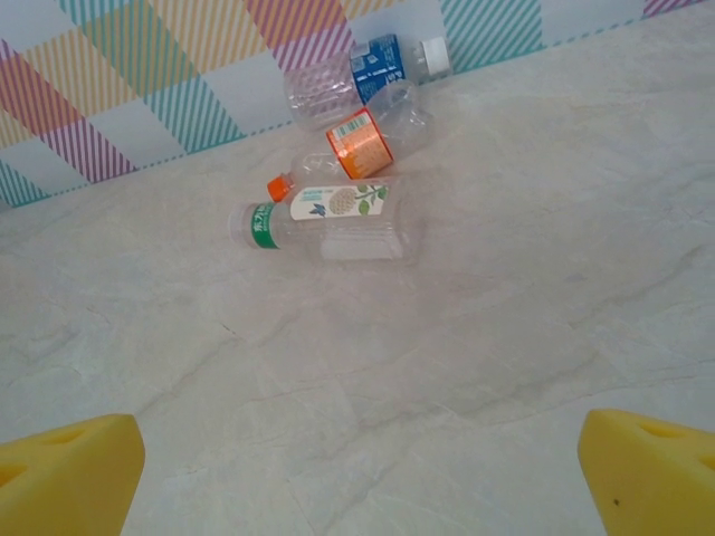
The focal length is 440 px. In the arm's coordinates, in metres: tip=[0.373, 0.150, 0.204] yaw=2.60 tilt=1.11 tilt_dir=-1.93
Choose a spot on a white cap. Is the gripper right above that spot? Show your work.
White cap: pixel (438, 60)
Where the gripper would land: (479, 523)
Gap right in the image ≈ 0.031 m, after correcting for the viewing angle (in raw pixels, the point is left of the landing spot)
Gap up in the image ≈ 0.373 m
Image right, in the arm's axes = (cos(yaw), sin(yaw)) = (cos(2.60), sin(2.60)) = (-0.857, 0.516)
Image up, in the arm's axes = (-sin(yaw), cos(yaw)) = (-0.516, -0.857)
Move = gap right × image right + gap up × image up = 0.031 × (-0.857, 0.516) + 0.373 × (-0.516, -0.857) = (-0.219, -0.304) m
Target = tip + move = (0.373, 0.150) + (-0.219, -0.304) = (0.154, -0.154) m
Distance to move = √((-0.219)² + (-0.304)²) = 0.375 m
Lined up (within 0.02 m)? 0.375 ≥ 0.02, so no
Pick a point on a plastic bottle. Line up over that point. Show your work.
Plastic bottle: pixel (326, 89)
Where the gripper would land: (479, 523)
Gap right in the image ≈ -0.087 m
Gap up in the image ≈ 0.403 m
Image right, in the arm's axes = (cos(yaw), sin(yaw)) = (cos(2.60), sin(2.60)) = (-0.857, 0.516)
Image up, in the arm's axes = (-sin(yaw), cos(yaw)) = (-0.516, -0.857)
Move = gap right × image right + gap up × image up = -0.087 × (-0.857, 0.516) + 0.403 × (-0.516, -0.857) = (-0.133, -0.390) m
Target = tip + move = (0.373, 0.150) + (-0.133, -0.390) = (0.240, -0.240) m
Distance to move = √((-0.133)² + (-0.390)²) = 0.412 m
Lined up before the move (within 0.02 m)? 0.412 ≥ 0.02, so no
